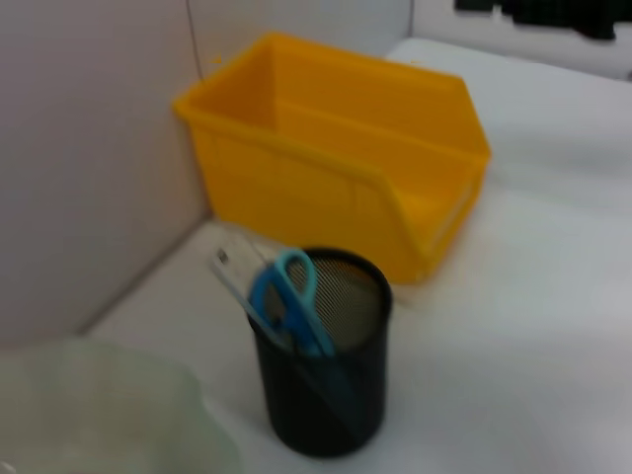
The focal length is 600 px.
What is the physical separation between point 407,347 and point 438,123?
0.188 meters

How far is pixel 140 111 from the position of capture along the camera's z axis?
444mm

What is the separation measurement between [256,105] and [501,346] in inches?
11.66

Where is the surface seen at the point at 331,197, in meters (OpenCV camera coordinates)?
(0.016, -0.031, 0.440)

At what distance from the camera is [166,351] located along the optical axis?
0.444 metres

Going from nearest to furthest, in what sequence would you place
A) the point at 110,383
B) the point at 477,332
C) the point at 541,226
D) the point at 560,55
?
the point at 110,383, the point at 477,332, the point at 541,226, the point at 560,55

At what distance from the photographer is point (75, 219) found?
0.424 metres

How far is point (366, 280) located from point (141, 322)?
7.85 inches

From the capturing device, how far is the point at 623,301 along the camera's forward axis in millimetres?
455

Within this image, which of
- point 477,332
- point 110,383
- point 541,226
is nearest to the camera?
point 110,383

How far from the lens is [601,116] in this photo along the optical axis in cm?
63.9

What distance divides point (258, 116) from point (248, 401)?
0.269 metres

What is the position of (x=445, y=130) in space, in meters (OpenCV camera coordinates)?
(0.113, -0.090, 0.499)

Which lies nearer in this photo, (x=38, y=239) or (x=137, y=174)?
(x=38, y=239)

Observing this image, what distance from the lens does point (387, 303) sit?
33.3cm

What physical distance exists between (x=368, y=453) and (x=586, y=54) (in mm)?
563

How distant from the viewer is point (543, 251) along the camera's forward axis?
498 mm

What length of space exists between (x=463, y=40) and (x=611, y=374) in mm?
506

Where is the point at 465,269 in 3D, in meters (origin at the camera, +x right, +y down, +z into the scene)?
(0.126, 0.024, 0.489)

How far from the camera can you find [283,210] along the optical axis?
484 mm

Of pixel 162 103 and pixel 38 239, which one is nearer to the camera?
pixel 38 239

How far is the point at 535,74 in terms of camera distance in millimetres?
713

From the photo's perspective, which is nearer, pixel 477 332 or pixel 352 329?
pixel 352 329
